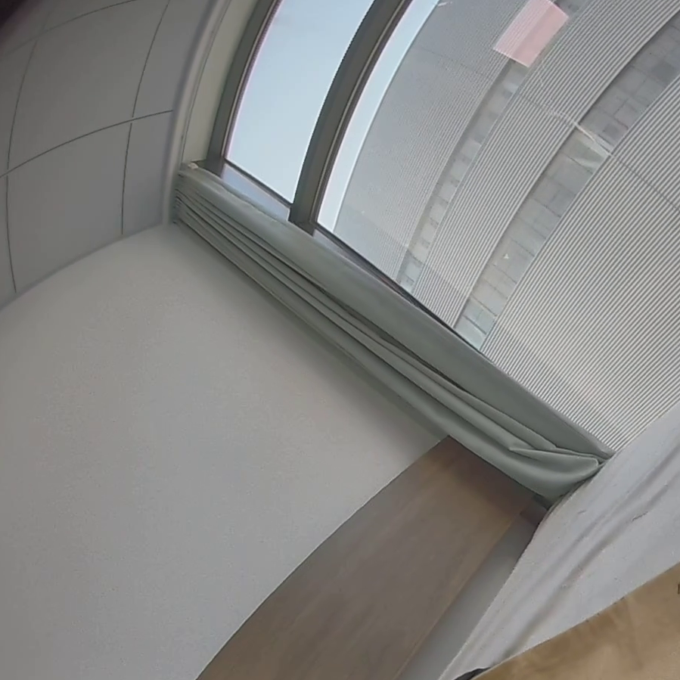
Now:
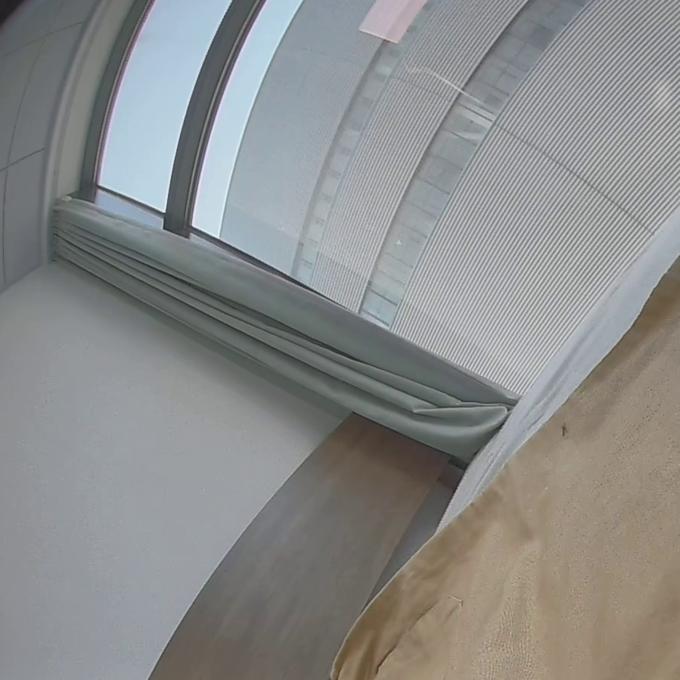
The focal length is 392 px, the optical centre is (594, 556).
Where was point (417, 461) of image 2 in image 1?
[504, 494]
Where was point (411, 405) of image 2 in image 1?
[508, 442]
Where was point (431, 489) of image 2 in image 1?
[513, 523]
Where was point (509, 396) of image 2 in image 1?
[600, 448]
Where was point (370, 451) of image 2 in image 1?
[461, 476]
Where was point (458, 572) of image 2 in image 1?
out of view
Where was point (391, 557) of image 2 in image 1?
[466, 583]
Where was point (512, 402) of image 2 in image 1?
[603, 455]
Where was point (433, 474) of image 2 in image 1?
[517, 509]
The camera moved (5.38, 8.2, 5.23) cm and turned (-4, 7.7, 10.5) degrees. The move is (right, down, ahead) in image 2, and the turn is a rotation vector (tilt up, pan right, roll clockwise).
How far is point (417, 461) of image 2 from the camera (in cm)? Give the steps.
In image 1: (504, 494)
Lens distortion: too large to triangulate
Depth ~ 122.8 cm
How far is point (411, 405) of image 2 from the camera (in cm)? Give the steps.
In image 1: (508, 442)
Lens distortion: too large to triangulate
Depth ~ 108.7 cm
